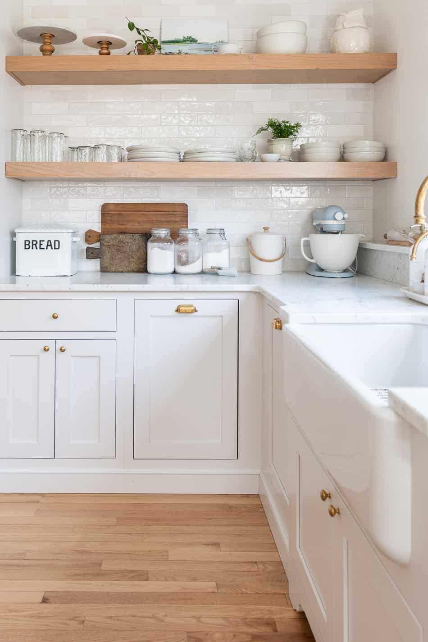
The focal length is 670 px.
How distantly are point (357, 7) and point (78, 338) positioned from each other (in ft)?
7.61

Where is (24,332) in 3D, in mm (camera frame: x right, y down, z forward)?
(-838, 51, 2966)

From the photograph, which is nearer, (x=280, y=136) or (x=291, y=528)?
(x=291, y=528)

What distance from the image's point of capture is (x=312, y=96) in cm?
360

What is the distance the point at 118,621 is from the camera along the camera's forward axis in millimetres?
1966

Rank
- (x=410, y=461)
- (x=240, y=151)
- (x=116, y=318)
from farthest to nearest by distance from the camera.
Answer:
(x=240, y=151) → (x=116, y=318) → (x=410, y=461)

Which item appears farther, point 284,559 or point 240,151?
point 240,151

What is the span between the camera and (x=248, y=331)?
294cm

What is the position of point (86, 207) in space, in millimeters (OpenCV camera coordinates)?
(-696, -617, 3648)

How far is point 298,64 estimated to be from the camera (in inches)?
129

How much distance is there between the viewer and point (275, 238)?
339 centimetres

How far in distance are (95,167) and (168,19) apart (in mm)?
967

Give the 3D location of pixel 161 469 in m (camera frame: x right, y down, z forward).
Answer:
(-0.24, 0.66, 2.99)

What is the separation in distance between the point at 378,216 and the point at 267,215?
0.60m

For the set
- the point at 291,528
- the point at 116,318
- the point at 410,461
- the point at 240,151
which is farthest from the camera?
the point at 240,151

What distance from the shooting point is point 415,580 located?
899 mm

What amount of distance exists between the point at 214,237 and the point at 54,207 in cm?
92

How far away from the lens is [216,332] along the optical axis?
9.66ft

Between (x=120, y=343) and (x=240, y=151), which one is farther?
(x=240, y=151)

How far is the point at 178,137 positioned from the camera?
363cm

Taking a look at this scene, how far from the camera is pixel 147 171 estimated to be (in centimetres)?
329

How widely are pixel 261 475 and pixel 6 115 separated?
2122mm

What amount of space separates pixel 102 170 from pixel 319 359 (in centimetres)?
226
